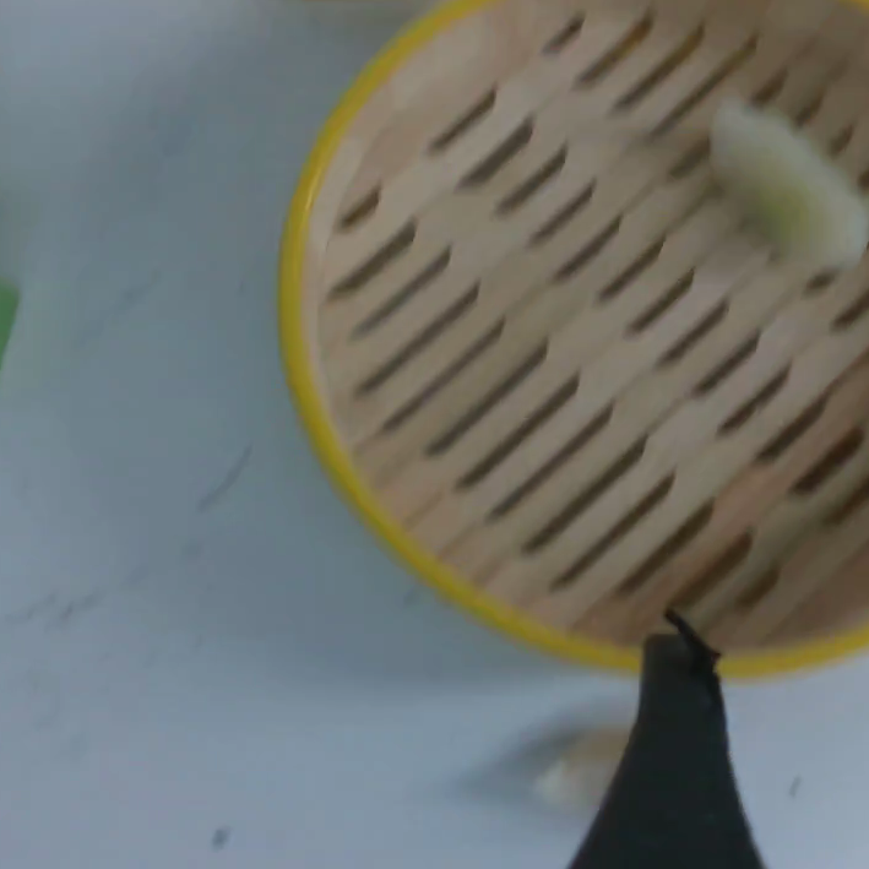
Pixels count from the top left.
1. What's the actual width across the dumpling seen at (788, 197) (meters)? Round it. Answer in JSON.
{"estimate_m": 0.03}
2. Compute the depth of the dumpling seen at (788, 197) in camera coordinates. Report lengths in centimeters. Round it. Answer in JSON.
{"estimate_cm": 34}
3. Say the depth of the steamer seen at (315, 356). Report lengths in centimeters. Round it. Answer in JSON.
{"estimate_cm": 31}
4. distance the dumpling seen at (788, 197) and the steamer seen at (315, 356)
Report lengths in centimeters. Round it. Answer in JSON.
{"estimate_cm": 15}
